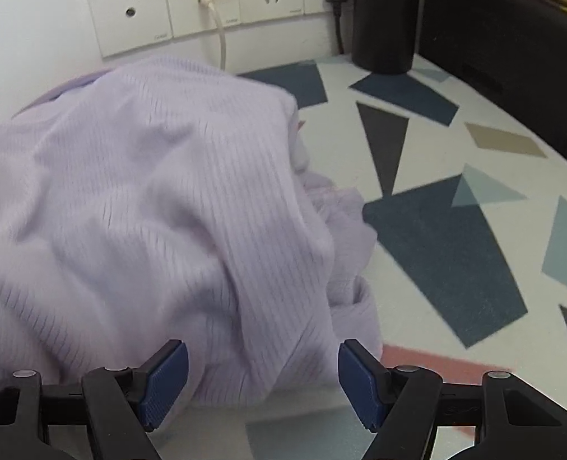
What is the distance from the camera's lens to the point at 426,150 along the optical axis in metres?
0.40

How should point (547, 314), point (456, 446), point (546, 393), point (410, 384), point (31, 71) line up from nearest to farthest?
point (410, 384) → point (456, 446) → point (546, 393) → point (547, 314) → point (31, 71)

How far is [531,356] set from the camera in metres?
0.24

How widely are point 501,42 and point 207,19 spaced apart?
37.5 centimetres

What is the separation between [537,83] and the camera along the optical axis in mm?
418

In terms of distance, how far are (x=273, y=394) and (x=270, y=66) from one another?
457 mm

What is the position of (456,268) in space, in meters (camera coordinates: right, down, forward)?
(0.130, 0.028, 0.292)

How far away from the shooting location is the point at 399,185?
35.9 centimetres

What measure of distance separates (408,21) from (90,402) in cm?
55.3

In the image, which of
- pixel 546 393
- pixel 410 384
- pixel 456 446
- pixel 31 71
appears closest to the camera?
pixel 410 384

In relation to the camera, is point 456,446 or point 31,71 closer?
point 456,446

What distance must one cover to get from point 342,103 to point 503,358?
0.33 metres

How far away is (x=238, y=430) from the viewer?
0.21 metres

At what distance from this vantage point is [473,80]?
51.4cm

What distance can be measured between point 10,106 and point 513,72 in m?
0.63

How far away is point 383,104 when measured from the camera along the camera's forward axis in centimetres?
46.3

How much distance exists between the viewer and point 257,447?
204 millimetres

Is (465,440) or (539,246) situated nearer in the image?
(465,440)

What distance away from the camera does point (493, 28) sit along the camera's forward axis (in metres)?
0.45

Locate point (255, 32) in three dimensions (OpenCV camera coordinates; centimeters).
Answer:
(-3.5, -26.3, 51.0)

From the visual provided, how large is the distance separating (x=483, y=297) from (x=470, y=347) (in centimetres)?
4.4

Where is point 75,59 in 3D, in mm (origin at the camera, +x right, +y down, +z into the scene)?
(-248, -211, 431)

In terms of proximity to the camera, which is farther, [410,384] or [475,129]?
[475,129]
